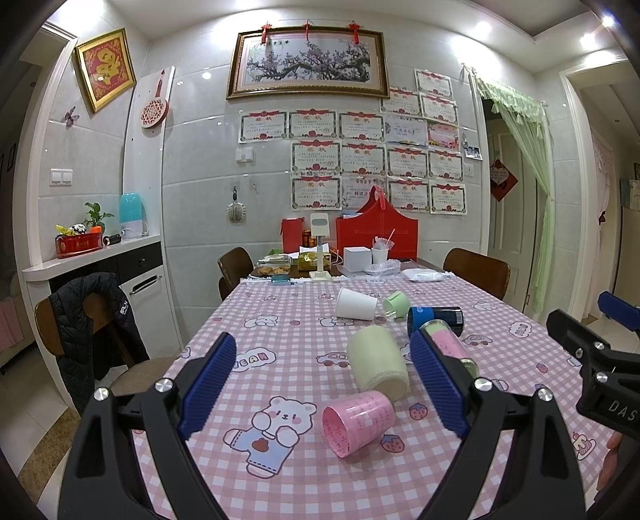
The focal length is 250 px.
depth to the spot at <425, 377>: 9.4 cm
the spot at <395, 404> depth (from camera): 29.1 cm
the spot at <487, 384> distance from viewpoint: 6.7 cm
